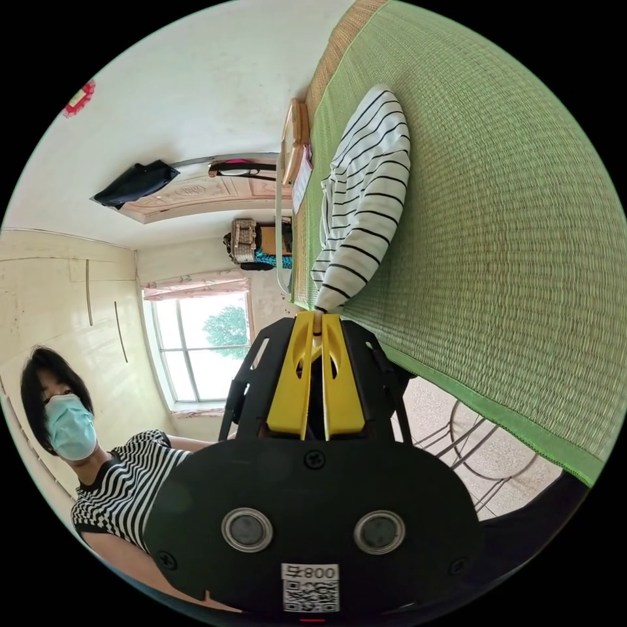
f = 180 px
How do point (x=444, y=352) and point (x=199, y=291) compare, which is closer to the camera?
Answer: Point (x=444, y=352).
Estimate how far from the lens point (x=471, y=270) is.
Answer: 0.5 ft.
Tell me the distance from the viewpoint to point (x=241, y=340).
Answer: 12.6 ft.
